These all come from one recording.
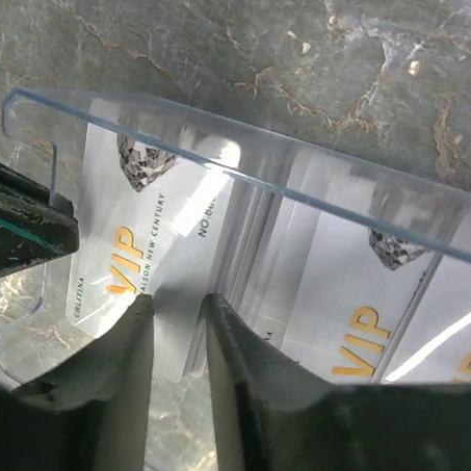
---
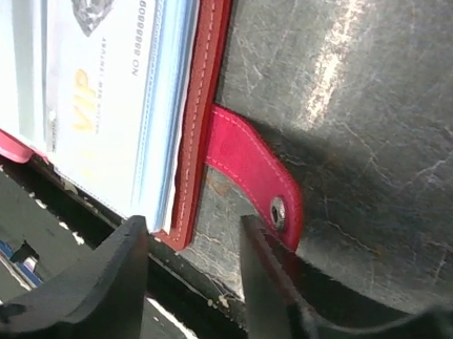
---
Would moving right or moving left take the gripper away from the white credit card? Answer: right
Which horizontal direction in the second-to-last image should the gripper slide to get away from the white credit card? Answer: left
